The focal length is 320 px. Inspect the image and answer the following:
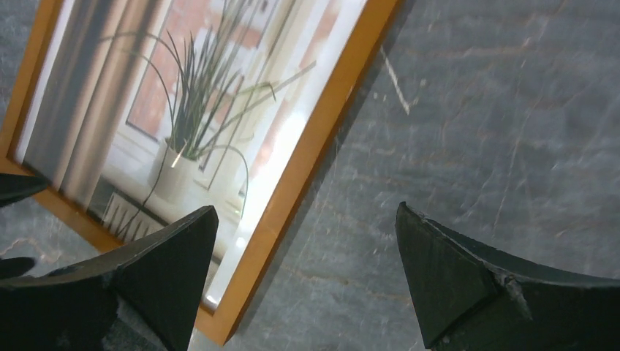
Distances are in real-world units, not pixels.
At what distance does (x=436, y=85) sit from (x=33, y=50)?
0.401 m

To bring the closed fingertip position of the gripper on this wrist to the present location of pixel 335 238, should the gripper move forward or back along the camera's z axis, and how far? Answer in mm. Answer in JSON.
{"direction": "forward", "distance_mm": 105}

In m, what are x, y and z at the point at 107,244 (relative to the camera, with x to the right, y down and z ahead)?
(-0.195, 0.066, 0.306)

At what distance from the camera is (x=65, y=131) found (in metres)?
0.329

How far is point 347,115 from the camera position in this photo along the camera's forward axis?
24.8 centimetres

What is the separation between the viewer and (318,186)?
25.8 centimetres

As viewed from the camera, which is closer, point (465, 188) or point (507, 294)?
point (507, 294)

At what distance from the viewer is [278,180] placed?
255mm

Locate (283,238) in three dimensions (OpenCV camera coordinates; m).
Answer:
(-0.021, 0.052, 0.268)

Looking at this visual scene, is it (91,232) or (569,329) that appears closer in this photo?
(569,329)

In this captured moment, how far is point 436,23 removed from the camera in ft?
0.744

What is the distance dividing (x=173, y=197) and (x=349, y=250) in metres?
0.166

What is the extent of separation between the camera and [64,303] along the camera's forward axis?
57 millimetres

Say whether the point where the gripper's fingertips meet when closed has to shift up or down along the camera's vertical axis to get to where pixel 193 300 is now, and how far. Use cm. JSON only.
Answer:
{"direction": "down", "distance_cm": 3.0}

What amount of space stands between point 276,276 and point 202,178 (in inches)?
4.20

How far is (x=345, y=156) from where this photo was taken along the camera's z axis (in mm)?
250

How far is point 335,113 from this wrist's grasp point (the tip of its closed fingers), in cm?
11.2

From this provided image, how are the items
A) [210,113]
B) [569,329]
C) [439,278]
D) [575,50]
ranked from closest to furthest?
[569,329], [439,278], [575,50], [210,113]

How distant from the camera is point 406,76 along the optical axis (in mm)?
234

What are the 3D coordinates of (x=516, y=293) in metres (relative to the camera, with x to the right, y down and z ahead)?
(0.042, 0.023, 0.063)

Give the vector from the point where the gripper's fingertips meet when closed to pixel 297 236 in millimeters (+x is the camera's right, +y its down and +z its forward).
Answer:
(-7, 33, 115)

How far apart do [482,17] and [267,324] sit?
0.291m

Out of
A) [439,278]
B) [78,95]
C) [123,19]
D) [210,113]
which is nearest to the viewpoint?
[439,278]

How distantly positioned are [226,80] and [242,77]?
15 mm

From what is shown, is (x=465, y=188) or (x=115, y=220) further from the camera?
(x=115, y=220)

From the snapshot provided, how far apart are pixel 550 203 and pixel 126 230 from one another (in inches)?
13.99

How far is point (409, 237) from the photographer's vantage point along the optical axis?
128 mm
